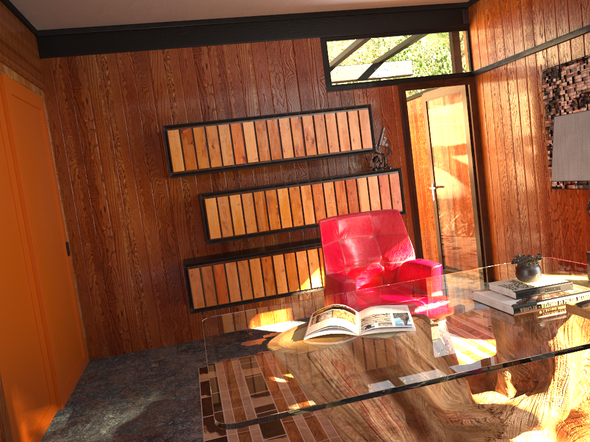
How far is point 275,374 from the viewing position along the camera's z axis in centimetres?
165

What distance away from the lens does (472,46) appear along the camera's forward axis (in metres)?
4.59

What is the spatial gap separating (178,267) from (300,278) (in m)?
1.00

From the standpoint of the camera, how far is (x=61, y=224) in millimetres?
3837

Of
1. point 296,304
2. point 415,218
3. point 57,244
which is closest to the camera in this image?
point 296,304

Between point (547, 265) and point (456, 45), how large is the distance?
2.68 meters

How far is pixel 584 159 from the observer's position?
2.02 m

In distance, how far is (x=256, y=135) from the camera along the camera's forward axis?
13.0ft

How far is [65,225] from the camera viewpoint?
3960mm

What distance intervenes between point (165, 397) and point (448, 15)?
3.88 metres

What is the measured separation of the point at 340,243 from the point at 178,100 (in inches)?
72.0

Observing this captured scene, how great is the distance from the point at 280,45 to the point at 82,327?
9.10ft

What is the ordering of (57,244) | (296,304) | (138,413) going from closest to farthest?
1. (296,304)
2. (138,413)
3. (57,244)

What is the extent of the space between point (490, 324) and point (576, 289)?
1.44 feet

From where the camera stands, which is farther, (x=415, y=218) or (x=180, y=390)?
(x=415, y=218)

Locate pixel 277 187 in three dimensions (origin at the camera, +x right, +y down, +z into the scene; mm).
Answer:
(-138, -261, 4024)

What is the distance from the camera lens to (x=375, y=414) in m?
1.90

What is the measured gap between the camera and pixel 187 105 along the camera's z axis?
4.12m

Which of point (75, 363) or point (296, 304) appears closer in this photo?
point (296, 304)

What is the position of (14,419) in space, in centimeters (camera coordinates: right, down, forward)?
(-138, 98, 251)

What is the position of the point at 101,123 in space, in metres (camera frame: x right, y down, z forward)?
(-1.51, -0.76, 3.99)

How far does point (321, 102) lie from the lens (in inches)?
171

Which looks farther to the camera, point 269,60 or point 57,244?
point 269,60
